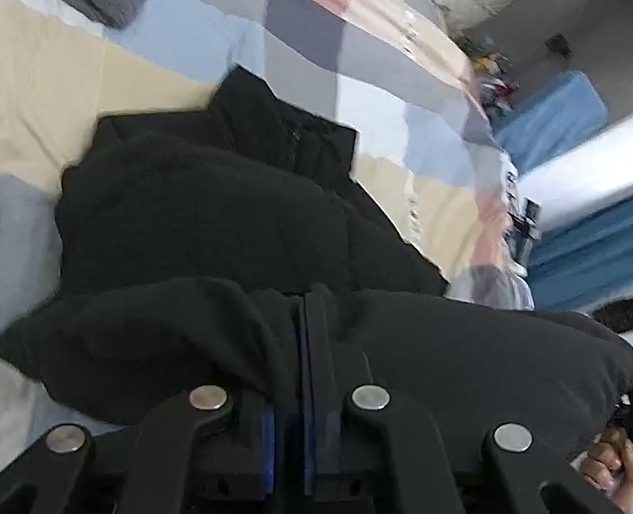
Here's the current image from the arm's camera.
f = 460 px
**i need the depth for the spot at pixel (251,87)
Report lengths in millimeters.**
527 millimeters

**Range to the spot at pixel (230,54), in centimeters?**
63.0 centimeters

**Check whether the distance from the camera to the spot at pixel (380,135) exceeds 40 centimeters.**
yes

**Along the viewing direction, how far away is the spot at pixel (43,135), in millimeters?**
402 millimeters

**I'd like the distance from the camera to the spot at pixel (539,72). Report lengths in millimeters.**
1621 millimeters

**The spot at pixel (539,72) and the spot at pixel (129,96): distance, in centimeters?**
170.2 centimeters

